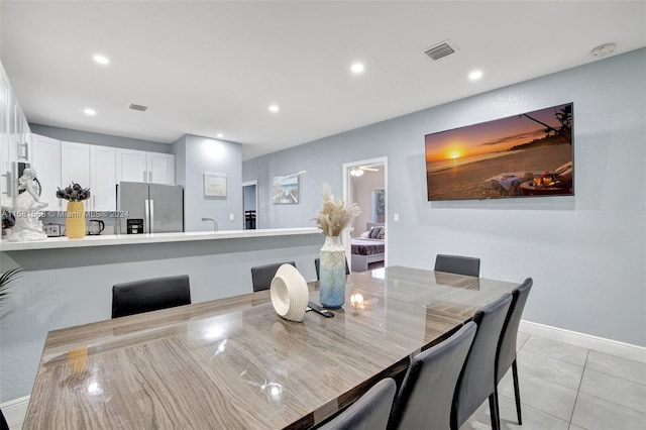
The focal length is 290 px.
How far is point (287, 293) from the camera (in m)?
1.27
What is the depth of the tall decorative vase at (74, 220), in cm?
200.6
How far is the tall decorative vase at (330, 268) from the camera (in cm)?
146.0
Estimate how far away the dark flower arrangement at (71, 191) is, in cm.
194.3
